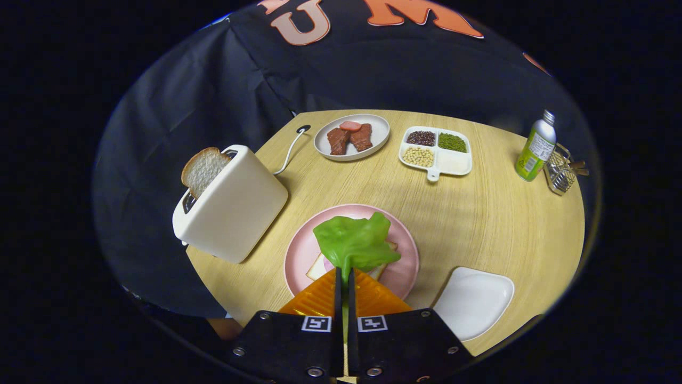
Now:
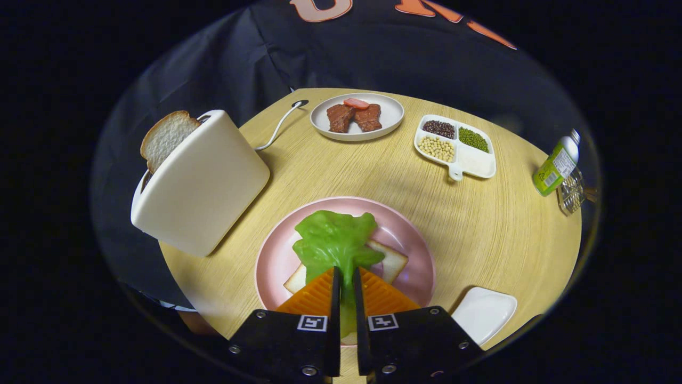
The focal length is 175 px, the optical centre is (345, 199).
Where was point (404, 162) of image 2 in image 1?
[392, 173]
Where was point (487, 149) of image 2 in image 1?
[464, 149]
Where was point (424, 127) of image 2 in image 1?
[408, 139]
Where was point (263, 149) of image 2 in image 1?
[279, 173]
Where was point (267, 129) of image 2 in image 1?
[280, 155]
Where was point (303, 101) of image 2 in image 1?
[306, 127]
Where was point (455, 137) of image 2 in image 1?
[434, 144]
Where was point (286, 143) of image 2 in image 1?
[297, 167]
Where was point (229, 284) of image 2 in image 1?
[261, 282]
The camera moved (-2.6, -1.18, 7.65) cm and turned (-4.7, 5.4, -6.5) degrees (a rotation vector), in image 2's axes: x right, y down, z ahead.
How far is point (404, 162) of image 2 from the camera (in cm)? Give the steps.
In image 1: (392, 173)
Lens distortion: too large to triangulate
Depth: about 27.2 cm
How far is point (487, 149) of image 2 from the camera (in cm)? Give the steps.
In image 1: (464, 149)
Lens distortion: too large to triangulate
Depth: about 24.0 cm
